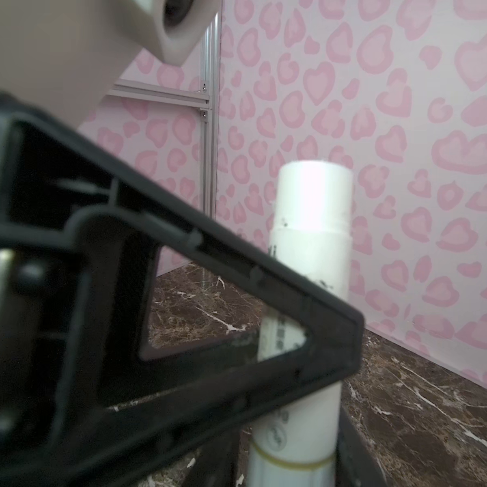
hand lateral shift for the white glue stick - 5 mm right
